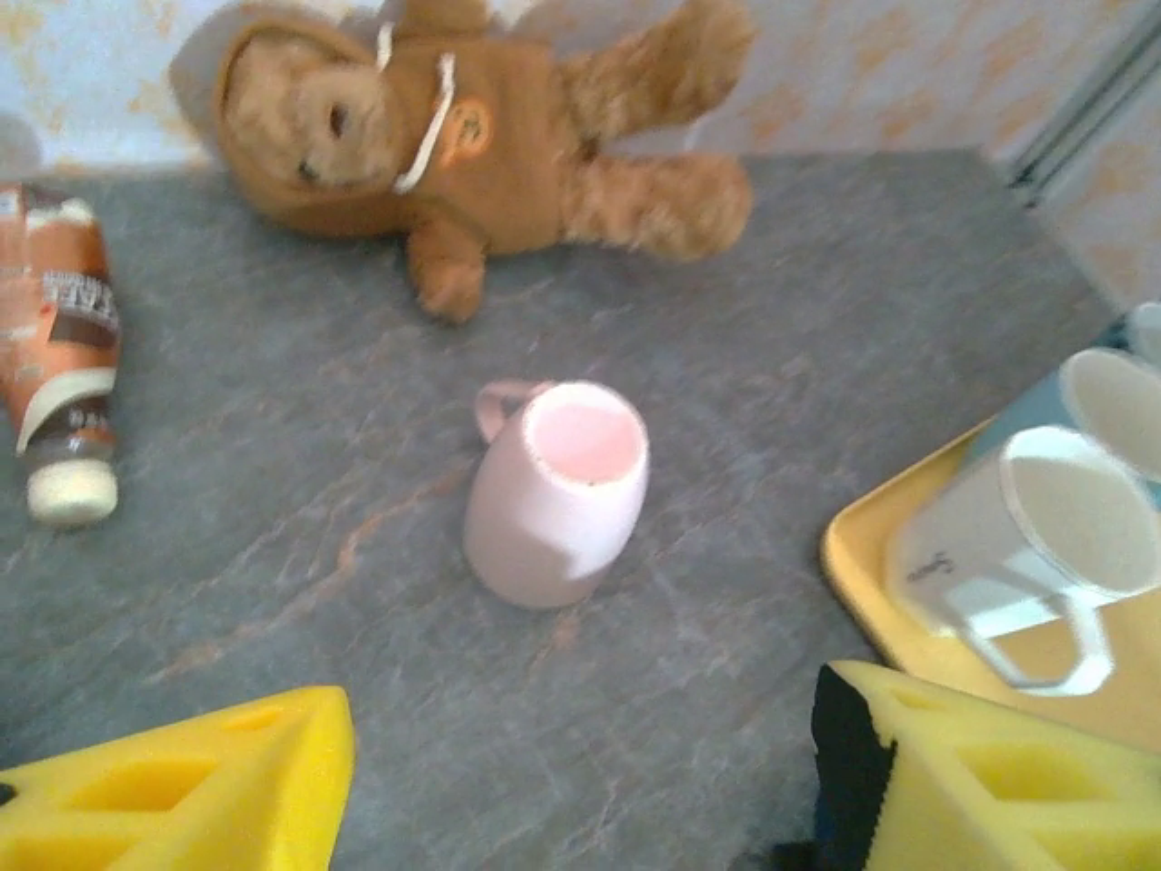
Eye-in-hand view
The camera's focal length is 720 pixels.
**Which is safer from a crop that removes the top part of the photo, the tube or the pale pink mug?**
the pale pink mug

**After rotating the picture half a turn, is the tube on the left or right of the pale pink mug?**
right

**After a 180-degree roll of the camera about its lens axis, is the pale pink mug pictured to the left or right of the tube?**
left

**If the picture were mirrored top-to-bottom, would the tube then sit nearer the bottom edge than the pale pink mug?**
yes

